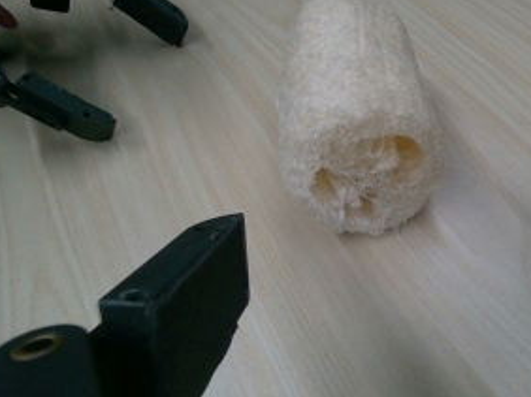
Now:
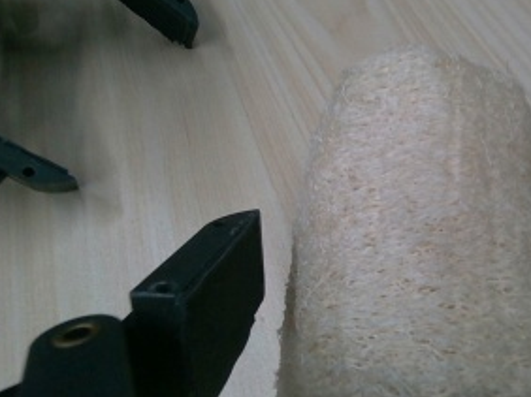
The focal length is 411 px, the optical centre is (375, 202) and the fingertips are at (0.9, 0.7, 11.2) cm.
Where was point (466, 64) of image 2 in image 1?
out of view
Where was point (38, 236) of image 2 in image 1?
[87, 170]
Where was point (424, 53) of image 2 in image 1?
out of view
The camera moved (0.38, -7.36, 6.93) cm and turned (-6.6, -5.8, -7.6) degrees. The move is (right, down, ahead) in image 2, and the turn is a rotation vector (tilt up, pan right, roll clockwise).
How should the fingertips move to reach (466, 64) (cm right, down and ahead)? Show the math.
Match in image 1: out of view, so can't triangulate
Estimated depth ≈ 9.5 cm
Right of the camera = (x - centre x) * depth / focal length = (466 - 375) * 9.5 / 411 = 2.1 cm
Down from the camera = (y - centre y) * depth / focal length = (64 - 202) * 9.5 / 411 = -3.2 cm
Offset = (right, down, depth) - fingertips = (2.1, -3.2, 9.5) - (0.9, 0.7, 11.2) = (1.2, -3.9, -1.7) cm
Between the fingers? no
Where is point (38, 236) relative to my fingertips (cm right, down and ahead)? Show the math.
Match in image 1: (87, 170)
Lens distortion: small
Without the rotation = (87, 170) rotated by (6.6, 5.8, 7.6) degrees = (149, 91)
Parallax in y = 91 - 236 = -145 px
Pixels from centre = 91 - 202 = -111 px
Depth = (focal length * move down - pixels from centre * move ahead) / parallax = (411 * (-7.36) - (-111) * 6.93) / (-145) = (-3024.96 - (-769.23)) / (-145) = -2255.73 / (-145) = 15.6 cm
Right of the camera ≈ -13.0 cm
Down from the camera ≈ 1.3 cm
Offset = (right, down, depth) - fingertips = (-13.0, 1.3, 15.6) - (0.9, 0.7, 11.2) = (-13.9, 0.6, 4.4) cm
Between the fingers? no
